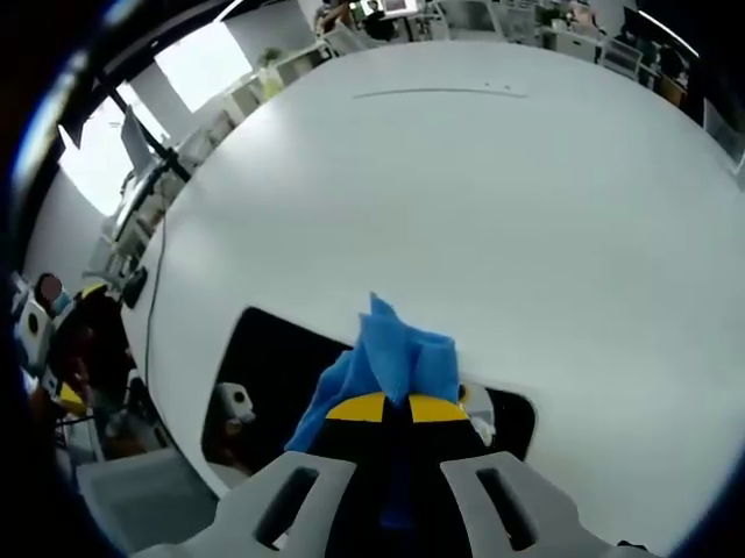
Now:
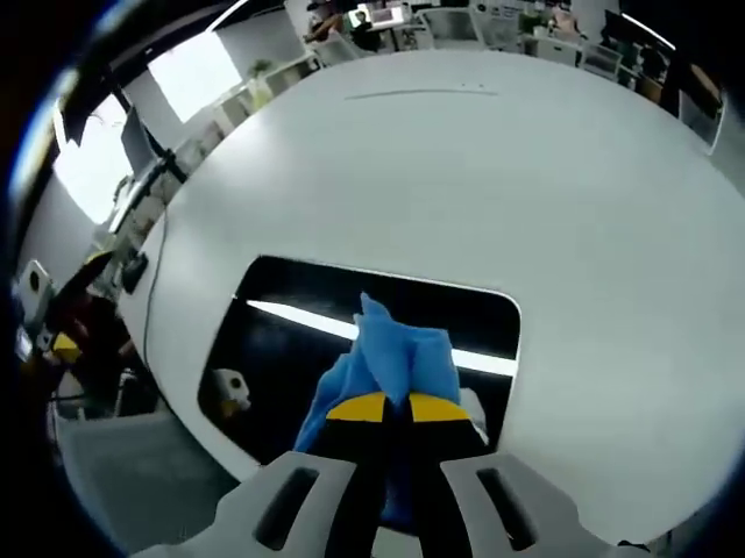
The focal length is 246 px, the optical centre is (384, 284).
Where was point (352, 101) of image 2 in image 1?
[363, 97]
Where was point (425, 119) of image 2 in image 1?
[445, 124]
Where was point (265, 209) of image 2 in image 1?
[266, 228]
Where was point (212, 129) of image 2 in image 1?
[222, 118]
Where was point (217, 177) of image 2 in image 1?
[221, 177]
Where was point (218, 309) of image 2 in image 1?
[218, 341]
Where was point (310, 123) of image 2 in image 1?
[317, 122]
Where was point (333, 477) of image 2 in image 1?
on the gripper
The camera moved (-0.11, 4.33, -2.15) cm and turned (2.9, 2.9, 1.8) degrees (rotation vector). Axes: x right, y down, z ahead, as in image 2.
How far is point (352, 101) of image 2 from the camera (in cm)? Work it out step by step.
Match in image 1: (363, 97)
Lens distortion: too large to triangulate
Depth by eye ≈ 37.3 cm
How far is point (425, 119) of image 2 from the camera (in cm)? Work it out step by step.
Match in image 1: (445, 124)
Lens distortion: too large to triangulate
Depth by eye ≈ 27.3 cm
